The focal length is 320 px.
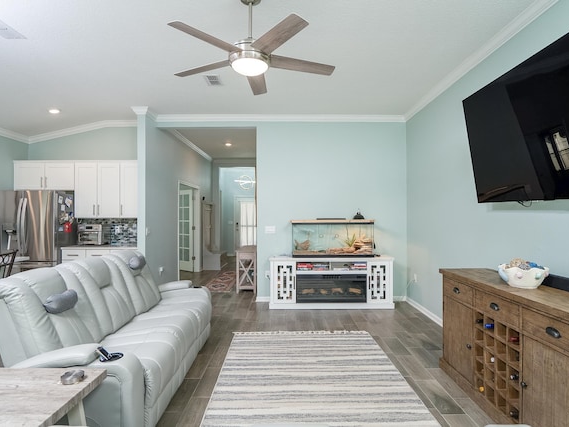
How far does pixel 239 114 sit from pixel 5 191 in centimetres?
378

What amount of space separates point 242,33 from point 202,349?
2984mm

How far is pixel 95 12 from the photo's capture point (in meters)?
2.41

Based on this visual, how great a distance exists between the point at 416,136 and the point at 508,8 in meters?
2.25

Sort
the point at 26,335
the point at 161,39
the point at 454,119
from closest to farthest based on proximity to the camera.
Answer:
the point at 26,335
the point at 161,39
the point at 454,119

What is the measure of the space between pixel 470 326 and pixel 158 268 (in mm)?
4248

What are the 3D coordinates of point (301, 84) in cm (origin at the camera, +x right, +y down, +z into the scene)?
(20, -153, 379)

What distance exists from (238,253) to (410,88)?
3.71m

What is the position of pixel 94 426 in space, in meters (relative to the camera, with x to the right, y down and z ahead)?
(-1.01, 1.13, 1.71)

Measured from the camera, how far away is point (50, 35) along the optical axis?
2.69 m

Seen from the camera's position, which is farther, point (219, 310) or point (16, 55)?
point (219, 310)

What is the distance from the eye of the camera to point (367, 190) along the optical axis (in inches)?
198

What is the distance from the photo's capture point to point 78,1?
7.50 ft

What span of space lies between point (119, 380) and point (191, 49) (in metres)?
2.72

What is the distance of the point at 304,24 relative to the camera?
1.81 m

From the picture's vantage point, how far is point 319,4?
2350mm

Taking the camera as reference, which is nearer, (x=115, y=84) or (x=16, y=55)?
(x=16, y=55)

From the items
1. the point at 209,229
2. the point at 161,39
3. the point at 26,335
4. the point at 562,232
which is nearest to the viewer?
the point at 26,335

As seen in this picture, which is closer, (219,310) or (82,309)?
(82,309)

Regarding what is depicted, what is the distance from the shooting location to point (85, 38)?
9.02 ft

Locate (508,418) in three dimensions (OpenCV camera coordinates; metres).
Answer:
(1.36, 1.24, 1.94)

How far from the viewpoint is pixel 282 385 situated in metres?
2.51

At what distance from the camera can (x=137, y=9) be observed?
7.83 feet
